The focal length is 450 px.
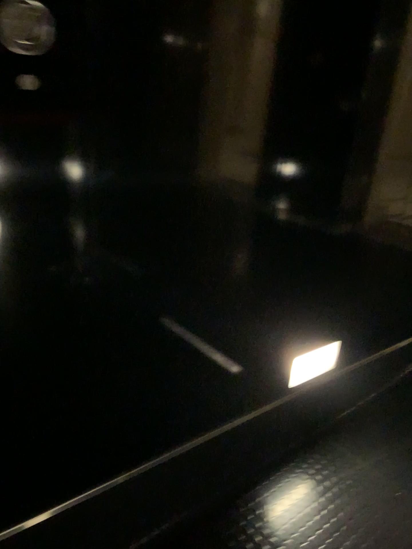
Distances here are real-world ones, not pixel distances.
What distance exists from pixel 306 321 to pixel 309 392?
1.14ft

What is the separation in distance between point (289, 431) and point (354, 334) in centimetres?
45

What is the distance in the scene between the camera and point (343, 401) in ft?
6.20

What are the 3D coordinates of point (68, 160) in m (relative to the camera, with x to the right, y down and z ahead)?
(-0.24, -0.19, 0.78)

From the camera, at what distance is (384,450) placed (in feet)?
5.52

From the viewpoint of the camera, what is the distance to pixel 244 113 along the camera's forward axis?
1003 mm

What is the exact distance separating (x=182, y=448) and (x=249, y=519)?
32 centimetres

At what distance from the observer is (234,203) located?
108cm

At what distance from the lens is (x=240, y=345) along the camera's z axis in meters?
1.30

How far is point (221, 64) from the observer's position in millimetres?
932

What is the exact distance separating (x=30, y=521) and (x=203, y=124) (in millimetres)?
943

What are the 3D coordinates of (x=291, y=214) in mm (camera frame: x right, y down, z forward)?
(239, -149, 1251)

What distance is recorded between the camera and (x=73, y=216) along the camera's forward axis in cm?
82

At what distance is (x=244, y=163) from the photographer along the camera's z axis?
1.06m

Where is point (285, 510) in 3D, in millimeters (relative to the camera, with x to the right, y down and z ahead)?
(247, 745, 1398)

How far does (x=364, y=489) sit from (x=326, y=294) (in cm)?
66

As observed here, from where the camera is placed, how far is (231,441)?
1.44m
